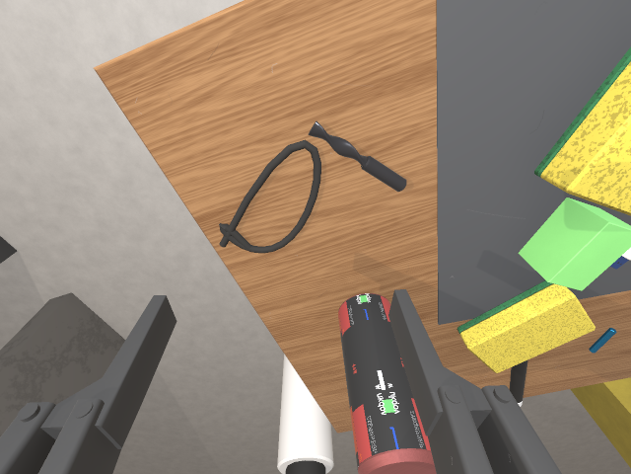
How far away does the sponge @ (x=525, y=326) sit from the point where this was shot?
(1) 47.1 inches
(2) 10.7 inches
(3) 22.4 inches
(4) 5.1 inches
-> 2
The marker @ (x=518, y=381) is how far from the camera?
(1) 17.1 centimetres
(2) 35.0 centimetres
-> 2
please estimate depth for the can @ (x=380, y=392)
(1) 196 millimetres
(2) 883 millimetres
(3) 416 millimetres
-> 1
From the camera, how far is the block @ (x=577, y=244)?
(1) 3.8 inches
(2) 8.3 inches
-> 2
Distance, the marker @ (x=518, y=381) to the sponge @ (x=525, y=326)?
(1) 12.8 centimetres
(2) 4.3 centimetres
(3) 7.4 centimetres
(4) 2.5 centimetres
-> 1
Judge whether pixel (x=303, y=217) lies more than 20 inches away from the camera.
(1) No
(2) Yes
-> 1
